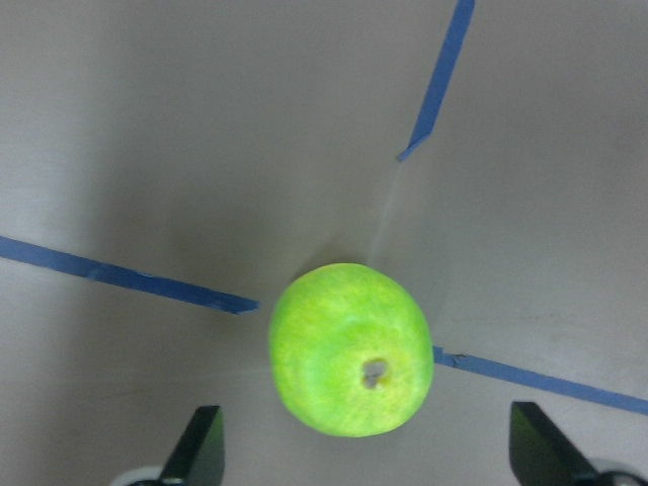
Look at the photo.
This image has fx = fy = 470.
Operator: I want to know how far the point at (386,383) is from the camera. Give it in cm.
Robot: approximately 20.5 cm
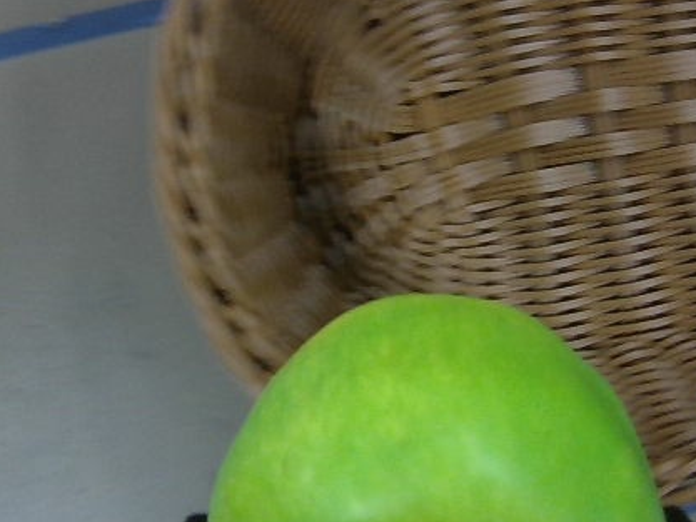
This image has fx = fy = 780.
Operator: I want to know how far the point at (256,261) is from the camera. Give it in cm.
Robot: approximately 24.8 cm
